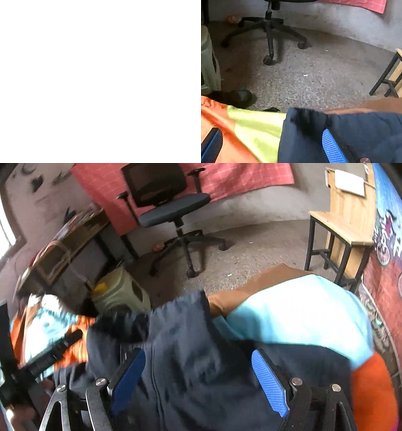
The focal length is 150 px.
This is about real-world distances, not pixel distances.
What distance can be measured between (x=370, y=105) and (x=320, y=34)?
1.370 m

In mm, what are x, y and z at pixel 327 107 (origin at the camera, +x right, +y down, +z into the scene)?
(164, 161, 947)

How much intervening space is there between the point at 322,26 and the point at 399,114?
5.078 feet

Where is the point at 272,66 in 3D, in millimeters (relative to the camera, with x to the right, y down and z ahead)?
(-200, -103, 1055)

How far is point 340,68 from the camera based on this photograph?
127.7cm

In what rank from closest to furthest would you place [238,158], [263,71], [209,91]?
[238,158], [209,91], [263,71]

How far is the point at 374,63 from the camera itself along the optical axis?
60.79 inches

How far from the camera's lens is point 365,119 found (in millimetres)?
221

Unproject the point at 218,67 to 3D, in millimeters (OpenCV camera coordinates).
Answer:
(-455, -83, 753)

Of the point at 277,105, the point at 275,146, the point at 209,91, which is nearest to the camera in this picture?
the point at 275,146

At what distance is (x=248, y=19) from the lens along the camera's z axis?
1277 mm

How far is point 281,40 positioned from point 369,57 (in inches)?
39.20

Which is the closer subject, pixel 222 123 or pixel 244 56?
pixel 222 123

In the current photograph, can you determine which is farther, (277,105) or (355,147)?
(277,105)

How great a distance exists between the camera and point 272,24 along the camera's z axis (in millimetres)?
1156

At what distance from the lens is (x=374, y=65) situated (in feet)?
4.963

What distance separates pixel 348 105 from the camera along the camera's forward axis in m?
1.015

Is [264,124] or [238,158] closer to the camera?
[238,158]

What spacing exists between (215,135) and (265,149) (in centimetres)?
11.9

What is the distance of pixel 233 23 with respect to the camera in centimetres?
132.8

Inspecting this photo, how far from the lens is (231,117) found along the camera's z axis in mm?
212

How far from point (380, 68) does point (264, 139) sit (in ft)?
5.324

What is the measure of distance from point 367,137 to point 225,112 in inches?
8.79
